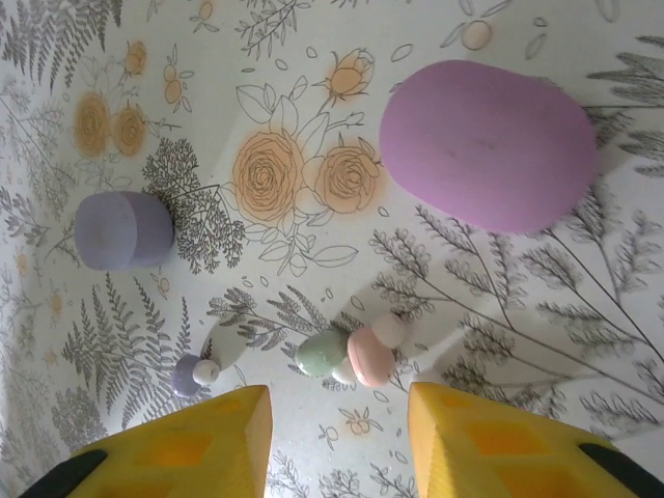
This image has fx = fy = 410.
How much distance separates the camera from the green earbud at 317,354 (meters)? 0.155m
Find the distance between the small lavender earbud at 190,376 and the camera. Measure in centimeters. 19.6cm
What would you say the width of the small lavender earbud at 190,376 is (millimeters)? 20mm
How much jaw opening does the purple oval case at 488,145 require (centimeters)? 4.0cm
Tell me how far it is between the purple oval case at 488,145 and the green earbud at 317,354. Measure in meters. 0.095m
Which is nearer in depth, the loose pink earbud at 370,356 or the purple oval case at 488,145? the purple oval case
